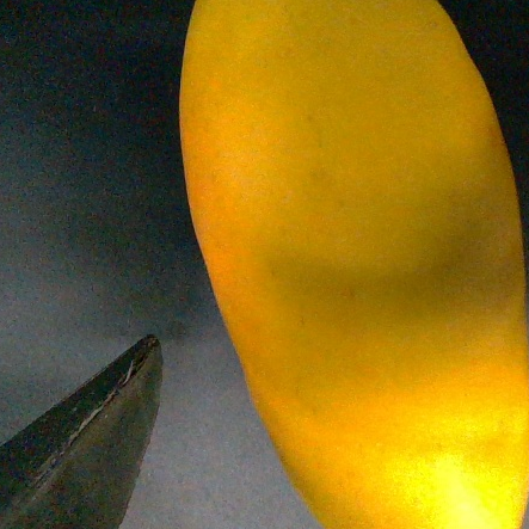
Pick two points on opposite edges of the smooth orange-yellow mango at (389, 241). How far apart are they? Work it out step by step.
Actual size: about 5.3 cm
Edges: (204, 257), (521, 231)
Apparent size = sqrt((521 - 204)^2 + (257 - 231)^2) = 318 px
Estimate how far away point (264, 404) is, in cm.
8.0
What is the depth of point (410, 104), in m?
0.067
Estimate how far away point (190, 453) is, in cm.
12.5
